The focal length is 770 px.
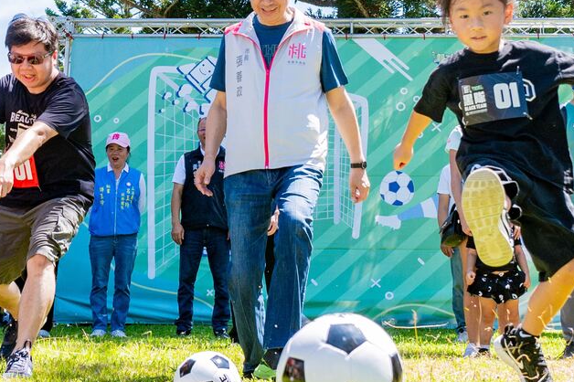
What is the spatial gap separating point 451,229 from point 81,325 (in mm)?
7007

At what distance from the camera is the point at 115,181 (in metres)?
8.42

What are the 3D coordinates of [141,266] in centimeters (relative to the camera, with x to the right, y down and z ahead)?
(-182, 94, 955)

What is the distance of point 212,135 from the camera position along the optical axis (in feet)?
14.3

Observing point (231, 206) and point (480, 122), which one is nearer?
point (480, 122)

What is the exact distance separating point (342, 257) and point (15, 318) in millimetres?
5310

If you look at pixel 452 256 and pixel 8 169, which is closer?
pixel 8 169

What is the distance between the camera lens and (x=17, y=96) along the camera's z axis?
4.52m

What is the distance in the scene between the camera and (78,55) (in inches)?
387

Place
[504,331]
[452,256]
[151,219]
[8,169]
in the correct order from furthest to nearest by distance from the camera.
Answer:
[151,219]
[452,256]
[8,169]
[504,331]

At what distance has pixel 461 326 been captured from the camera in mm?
7921

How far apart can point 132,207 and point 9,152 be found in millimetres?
4388

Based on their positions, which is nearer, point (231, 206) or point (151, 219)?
point (231, 206)

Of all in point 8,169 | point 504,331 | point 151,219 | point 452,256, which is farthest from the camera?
point 151,219

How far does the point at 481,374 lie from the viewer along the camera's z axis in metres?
4.20

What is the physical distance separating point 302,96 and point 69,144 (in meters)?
1.42

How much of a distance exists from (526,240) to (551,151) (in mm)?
397

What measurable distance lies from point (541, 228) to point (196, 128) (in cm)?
694

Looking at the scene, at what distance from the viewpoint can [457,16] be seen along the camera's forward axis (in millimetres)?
3337

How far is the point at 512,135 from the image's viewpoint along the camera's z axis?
3229 millimetres

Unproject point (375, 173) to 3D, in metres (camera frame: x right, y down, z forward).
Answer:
(1.10, -0.22, 9.65)

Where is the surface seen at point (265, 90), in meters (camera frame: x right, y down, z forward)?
(-0.11, -0.53, 4.02)

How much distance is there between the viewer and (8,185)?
3.74 metres
